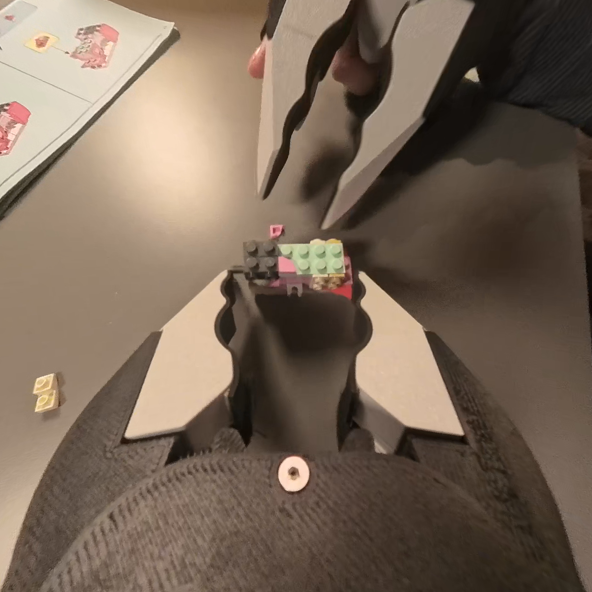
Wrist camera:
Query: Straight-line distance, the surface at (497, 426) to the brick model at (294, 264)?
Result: 91 mm.
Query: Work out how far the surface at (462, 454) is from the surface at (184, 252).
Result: 157 mm.
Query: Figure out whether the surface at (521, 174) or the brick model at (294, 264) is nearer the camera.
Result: The brick model at (294, 264).
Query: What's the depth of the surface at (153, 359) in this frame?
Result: 79 mm.
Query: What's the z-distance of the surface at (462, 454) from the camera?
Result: 56 mm.
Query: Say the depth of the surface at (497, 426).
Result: 62 mm.
